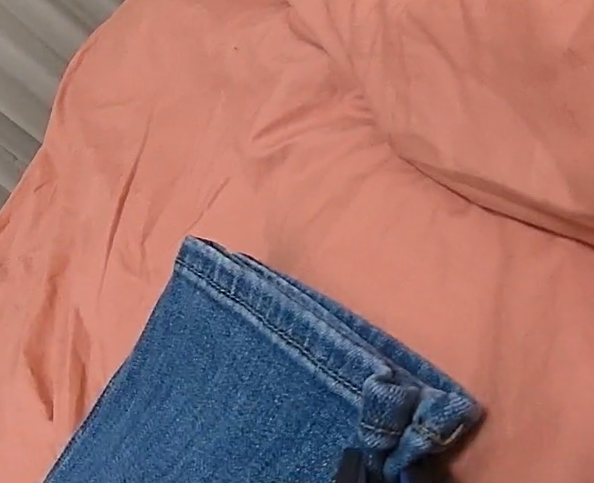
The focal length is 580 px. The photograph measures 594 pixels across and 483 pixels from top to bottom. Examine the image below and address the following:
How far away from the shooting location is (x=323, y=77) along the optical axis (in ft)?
0.947

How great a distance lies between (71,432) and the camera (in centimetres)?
28.1

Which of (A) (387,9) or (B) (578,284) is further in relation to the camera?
(A) (387,9)

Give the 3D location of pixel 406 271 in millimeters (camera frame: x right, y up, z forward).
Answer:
(35, -10, 183)

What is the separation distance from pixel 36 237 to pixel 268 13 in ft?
1.053

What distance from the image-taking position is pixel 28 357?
0.371 m

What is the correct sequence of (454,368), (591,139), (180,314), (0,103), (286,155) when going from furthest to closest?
1. (0,103)
2. (286,155)
3. (180,314)
4. (454,368)
5. (591,139)

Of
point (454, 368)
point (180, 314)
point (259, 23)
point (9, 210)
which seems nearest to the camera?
point (454, 368)

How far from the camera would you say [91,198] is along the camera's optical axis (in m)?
0.428

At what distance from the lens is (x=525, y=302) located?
0.145 m

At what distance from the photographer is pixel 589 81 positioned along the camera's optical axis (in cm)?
12.1

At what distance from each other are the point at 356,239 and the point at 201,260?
0.191ft

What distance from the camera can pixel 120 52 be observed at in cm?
57.7

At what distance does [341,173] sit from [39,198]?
1.505 ft

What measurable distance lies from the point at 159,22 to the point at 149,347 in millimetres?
417

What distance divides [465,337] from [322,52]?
0.198m

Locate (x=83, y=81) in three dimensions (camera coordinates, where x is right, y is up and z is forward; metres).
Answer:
(-0.250, 0.188, 0.617)

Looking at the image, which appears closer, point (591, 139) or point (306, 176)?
point (591, 139)

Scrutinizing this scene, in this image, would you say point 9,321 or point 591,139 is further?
point 9,321

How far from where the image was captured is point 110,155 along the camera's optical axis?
17.55 inches

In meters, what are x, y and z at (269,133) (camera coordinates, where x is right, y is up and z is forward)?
(-0.015, 0.056, 0.297)

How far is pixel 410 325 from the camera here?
0.170m

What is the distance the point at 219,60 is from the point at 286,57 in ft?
0.283
